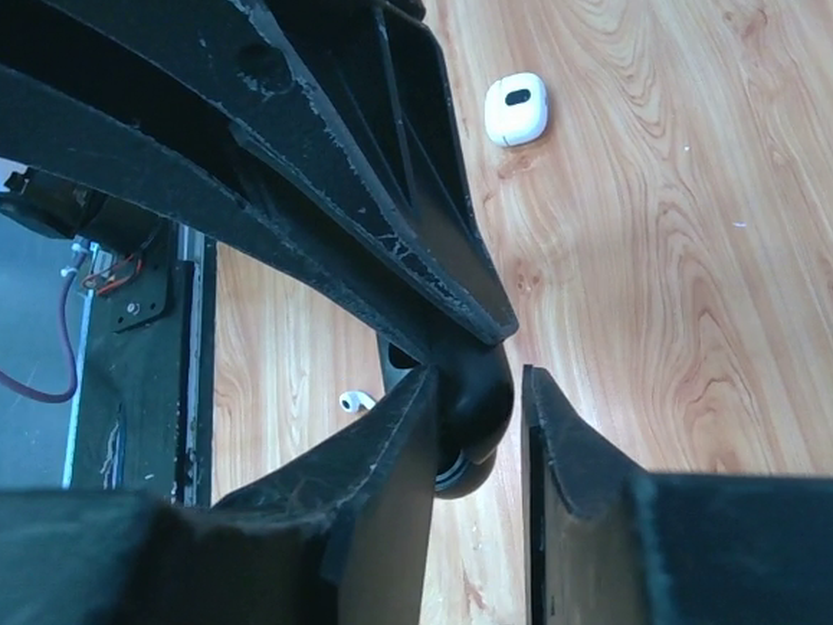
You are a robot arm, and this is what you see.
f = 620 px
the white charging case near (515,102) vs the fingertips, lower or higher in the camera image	Higher
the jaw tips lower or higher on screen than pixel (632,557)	Higher
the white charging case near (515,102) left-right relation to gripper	Right
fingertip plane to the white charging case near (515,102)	12.4 inches
